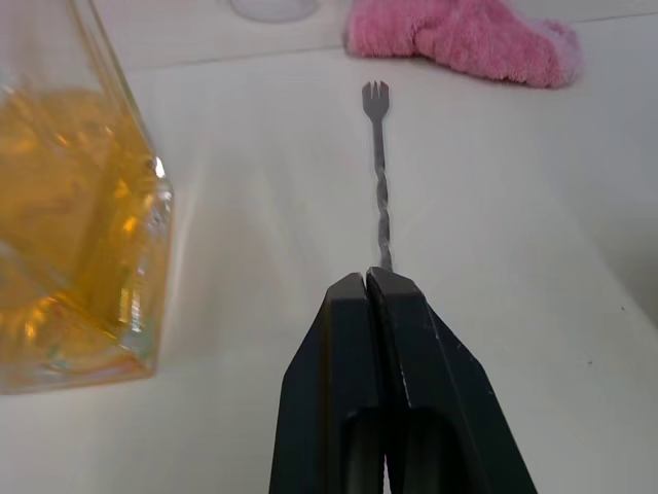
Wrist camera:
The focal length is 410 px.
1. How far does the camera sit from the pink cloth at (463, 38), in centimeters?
23.6
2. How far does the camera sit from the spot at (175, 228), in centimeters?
18.3
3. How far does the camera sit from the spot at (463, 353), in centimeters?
6.7
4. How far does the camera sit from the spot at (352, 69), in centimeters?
25.4
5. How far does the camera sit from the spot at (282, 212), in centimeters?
18.8
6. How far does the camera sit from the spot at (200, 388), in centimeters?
14.1
